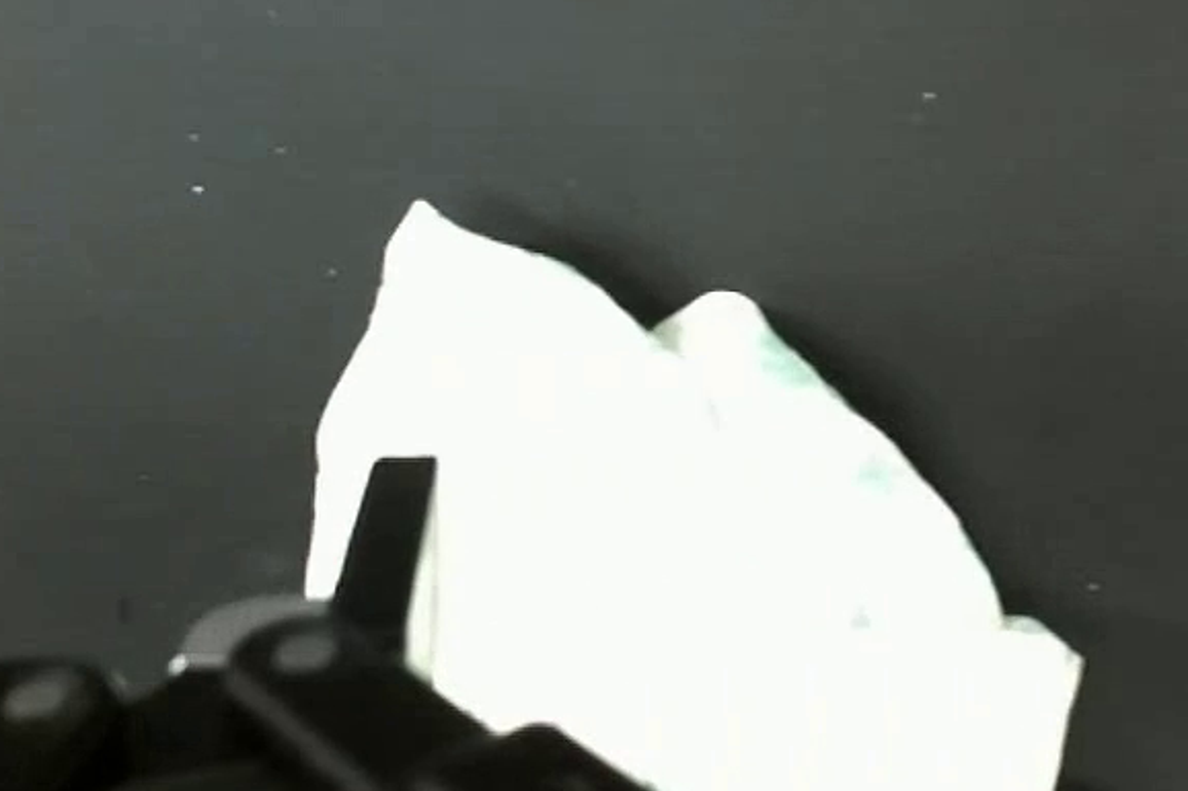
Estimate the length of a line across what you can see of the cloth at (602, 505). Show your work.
Real size ≈ 18.1 cm
Opposite edges: (344, 376), (1063, 735)
Apparent size = √((1063 − 344)² + (735 − 376)²) = 804 px
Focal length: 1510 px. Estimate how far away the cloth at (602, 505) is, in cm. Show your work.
Distance = focal length × real size / apparent size = 1510 × 18.1 / 804 = 34.0 cm
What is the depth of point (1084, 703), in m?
0.33
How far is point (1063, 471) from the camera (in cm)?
30.8
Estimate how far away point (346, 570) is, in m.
0.13
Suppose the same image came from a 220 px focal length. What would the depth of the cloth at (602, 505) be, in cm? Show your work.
Distance = focal length × real size / apparent size = 220 × 18.1 / 804 = 5.0 cm
